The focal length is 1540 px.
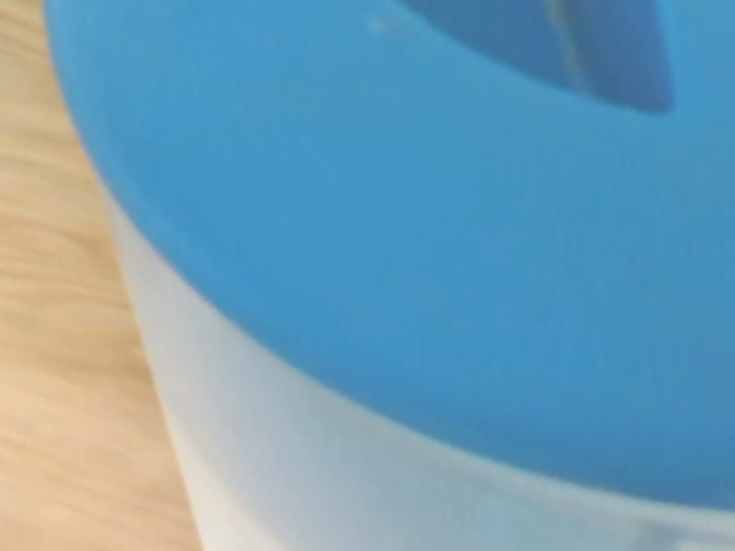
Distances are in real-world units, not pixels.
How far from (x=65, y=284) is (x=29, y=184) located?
0.125ft

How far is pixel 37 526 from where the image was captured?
44.2 centimetres

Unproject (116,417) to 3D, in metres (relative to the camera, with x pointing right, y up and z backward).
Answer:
(-0.073, -0.041, -0.455)

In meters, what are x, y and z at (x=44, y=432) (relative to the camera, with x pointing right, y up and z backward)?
(-0.093, -0.045, -0.454)

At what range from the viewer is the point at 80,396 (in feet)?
1.502

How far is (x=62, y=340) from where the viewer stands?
0.466 m

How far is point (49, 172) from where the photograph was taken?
0.491 m

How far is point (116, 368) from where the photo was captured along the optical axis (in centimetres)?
46.1

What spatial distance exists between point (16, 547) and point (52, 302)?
7.4 cm

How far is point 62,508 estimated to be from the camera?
444 mm

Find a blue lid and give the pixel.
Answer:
(641, 39)

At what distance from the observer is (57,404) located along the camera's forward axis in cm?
45.8

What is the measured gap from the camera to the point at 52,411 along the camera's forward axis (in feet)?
1.498
